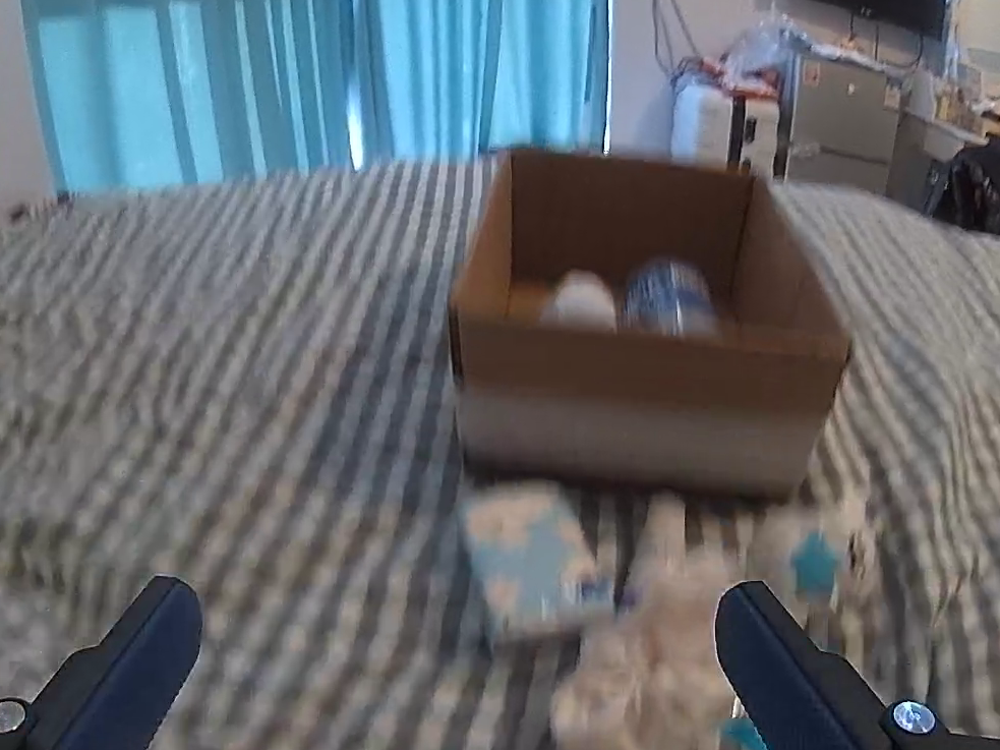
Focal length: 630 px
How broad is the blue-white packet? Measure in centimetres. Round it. 5 cm
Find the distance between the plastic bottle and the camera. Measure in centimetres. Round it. 35 cm
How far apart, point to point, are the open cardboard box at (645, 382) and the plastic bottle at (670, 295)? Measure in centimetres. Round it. 11 cm
